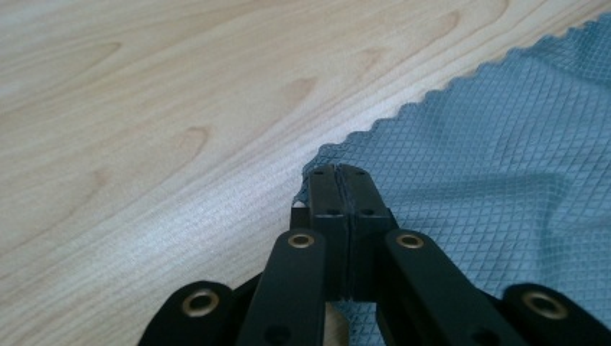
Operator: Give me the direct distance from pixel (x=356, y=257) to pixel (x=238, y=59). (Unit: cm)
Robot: They're about 10.8cm apart.
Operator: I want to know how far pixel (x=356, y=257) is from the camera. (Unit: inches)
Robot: The depth is 3.0in.
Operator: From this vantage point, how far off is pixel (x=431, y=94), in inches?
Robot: Roughly 5.3in from the viewpoint.
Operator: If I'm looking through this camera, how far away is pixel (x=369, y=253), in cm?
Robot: About 7.6cm from the camera.
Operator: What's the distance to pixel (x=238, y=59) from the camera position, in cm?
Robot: Roughly 14.3cm from the viewpoint.
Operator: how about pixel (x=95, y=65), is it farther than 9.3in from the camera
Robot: no
